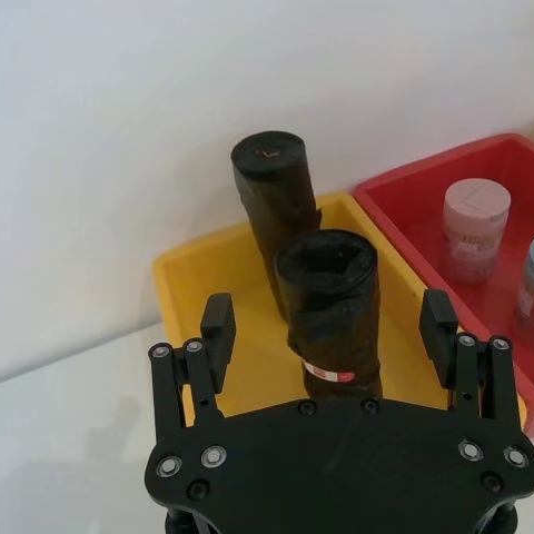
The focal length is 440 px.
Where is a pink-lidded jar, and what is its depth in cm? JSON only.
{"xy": [475, 214], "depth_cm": 34.0}
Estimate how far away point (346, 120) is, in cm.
36.1
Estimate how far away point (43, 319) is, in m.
0.37
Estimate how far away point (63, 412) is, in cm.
35.6
